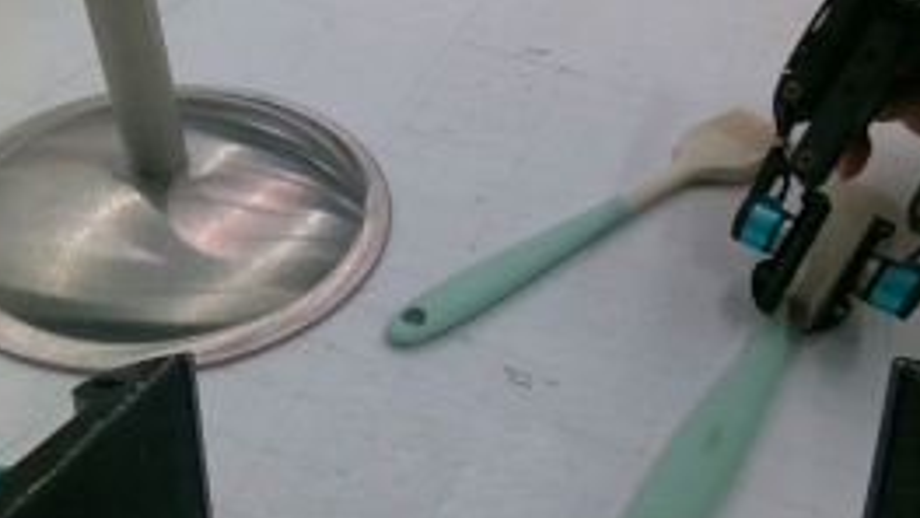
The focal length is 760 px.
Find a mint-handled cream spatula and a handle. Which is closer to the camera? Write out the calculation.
Mint-handled cream spatula: at (722, 148), depth ≈ 30.7 cm
Handle: at (694, 467), depth ≈ 20.9 cm
Comparison: 20.9 < 30.7
Answer: handle
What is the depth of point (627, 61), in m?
0.36
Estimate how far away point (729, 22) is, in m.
0.41
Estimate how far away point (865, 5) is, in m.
0.23
